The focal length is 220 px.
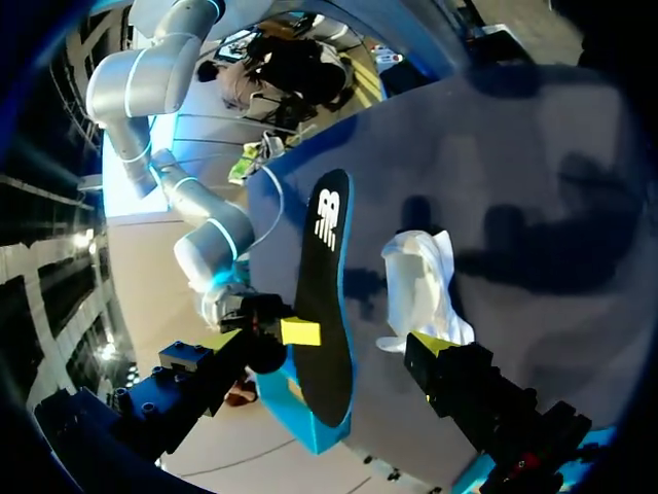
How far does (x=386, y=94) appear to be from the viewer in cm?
79.6

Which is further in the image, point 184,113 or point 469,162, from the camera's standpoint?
point 184,113

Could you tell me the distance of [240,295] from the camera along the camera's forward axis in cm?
29.4

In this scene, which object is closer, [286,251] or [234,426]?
[286,251]

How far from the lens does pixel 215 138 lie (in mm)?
1680

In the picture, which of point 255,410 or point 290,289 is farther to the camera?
point 255,410

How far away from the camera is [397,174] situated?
38.5 centimetres

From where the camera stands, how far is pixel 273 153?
4.744 feet

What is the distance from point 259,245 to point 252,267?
14.6 cm

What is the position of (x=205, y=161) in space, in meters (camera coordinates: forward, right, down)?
(1.707, -1.162, -0.865)

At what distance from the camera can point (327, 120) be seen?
1603mm

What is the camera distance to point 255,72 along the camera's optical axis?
127.4 centimetres

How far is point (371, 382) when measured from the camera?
0.463 metres

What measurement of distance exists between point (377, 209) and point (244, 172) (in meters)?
1.415

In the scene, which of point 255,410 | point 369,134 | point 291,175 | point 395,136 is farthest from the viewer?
point 255,410

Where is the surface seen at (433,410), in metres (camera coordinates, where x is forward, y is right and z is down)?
(0.330, 0.225, 0.334)

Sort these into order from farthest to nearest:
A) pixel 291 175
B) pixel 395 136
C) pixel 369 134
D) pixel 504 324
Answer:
pixel 291 175 → pixel 369 134 → pixel 395 136 → pixel 504 324

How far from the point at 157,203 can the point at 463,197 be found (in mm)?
2065

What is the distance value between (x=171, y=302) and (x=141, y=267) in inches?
20.31

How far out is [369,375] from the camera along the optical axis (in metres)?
0.467

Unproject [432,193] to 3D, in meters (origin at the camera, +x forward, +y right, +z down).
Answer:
(0.336, 0.181, -0.100)

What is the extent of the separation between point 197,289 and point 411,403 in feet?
1.703
